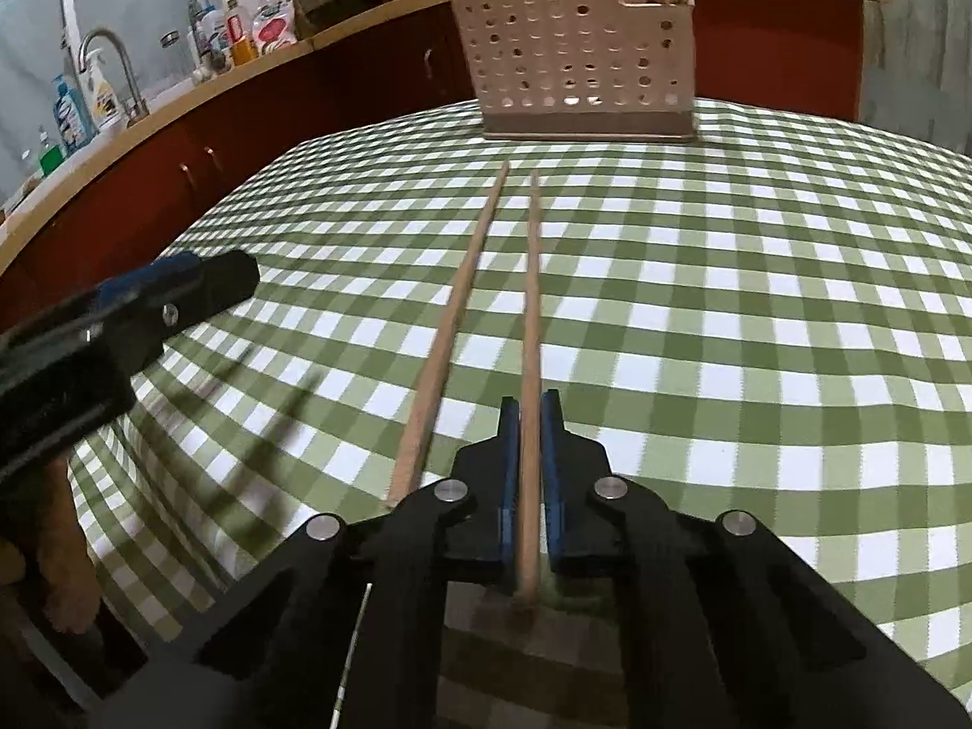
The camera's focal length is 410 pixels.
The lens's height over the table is 0.11 m.
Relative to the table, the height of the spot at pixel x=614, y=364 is 0.00 m.
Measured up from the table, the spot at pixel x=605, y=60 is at 0.06 m.
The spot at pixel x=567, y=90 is 0.04 m above the table.
